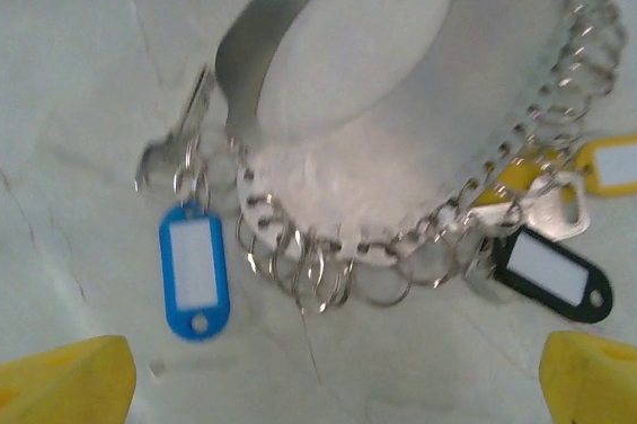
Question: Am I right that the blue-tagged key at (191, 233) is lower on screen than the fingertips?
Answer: No.

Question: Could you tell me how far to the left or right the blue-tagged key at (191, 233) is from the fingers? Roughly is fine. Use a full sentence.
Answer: Measured sideways from the fingers, the position of the blue-tagged key at (191, 233) is 5 cm left.

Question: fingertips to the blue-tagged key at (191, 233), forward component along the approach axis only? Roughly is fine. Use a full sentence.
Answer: Counting only the direction the gripper points, the blue-tagged key at (191, 233) is ahead of the jaw tips by 7 cm.

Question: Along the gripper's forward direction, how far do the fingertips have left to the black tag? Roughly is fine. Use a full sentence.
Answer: Along where the gripper points, the separation between its tips and the black tag is 6 cm.

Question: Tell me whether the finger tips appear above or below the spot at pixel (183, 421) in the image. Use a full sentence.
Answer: In the image, the finger tips are above the spot at pixel (183, 421).

